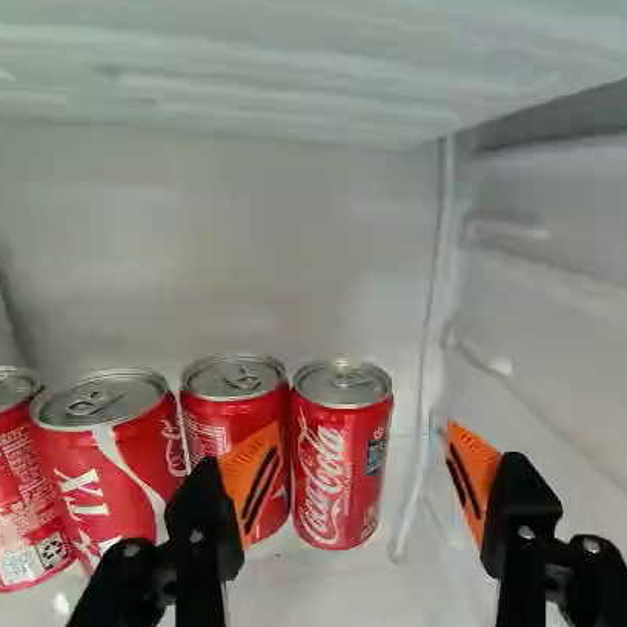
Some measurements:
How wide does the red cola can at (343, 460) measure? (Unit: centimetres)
About 5.1 centimetres.
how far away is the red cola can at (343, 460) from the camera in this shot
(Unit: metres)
Around 0.190 metres.
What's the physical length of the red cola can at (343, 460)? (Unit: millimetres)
113 millimetres.
